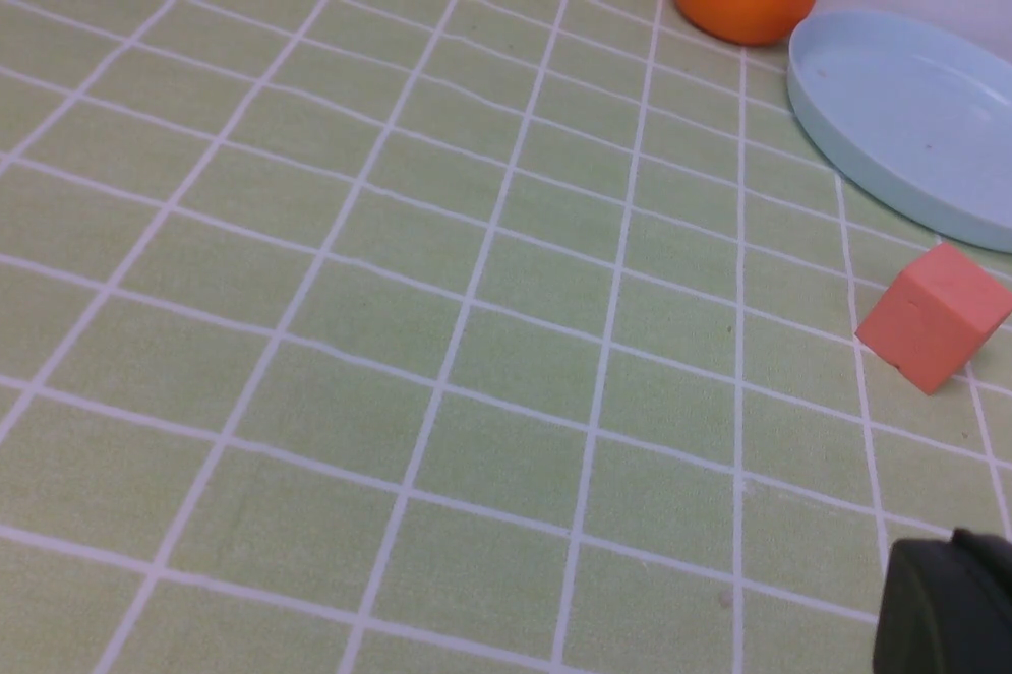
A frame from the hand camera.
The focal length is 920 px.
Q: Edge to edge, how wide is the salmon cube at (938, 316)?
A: 37 millimeters.
